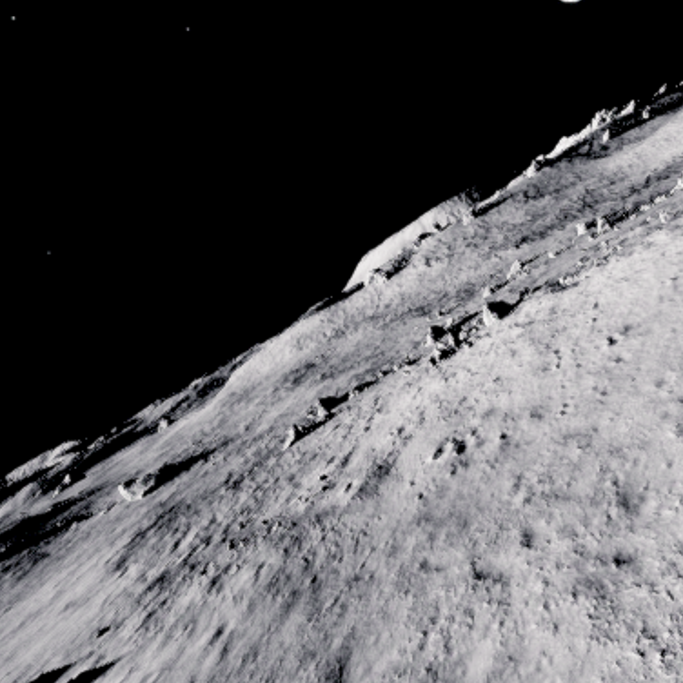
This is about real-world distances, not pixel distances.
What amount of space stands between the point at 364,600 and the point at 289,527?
30.4 ft

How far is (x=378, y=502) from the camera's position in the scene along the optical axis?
1680cm

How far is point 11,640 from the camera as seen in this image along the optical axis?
117ft

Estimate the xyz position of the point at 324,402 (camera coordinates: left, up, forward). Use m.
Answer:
(1.21, -5.14, 47.33)

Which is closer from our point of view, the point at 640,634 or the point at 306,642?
the point at 640,634

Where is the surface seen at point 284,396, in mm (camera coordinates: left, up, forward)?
(7254, -7829, 79078)

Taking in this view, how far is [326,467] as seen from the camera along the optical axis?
86.6 ft

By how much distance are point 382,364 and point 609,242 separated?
93.5 feet

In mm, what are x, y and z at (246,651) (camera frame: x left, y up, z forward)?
(2243, -7315, 13199)

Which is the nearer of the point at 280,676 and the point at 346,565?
the point at 280,676

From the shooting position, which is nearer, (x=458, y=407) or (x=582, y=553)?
(x=582, y=553)

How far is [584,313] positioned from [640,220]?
44.7 ft

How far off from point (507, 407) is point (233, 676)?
33.0ft

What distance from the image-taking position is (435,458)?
669 inches

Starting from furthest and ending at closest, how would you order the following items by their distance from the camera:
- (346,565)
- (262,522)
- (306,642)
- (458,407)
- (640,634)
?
(262,522), (458,407), (346,565), (306,642), (640,634)

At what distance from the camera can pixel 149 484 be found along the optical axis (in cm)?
7050

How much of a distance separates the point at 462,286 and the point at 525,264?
56.3 ft

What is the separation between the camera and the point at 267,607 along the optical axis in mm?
14858

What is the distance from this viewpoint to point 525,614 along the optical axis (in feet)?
26.0

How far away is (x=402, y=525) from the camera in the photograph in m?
14.0

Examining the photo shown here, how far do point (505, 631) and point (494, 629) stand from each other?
0.24 meters

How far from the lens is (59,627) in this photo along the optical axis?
31.6m

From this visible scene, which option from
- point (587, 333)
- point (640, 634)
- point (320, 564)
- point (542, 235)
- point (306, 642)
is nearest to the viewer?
point (640, 634)
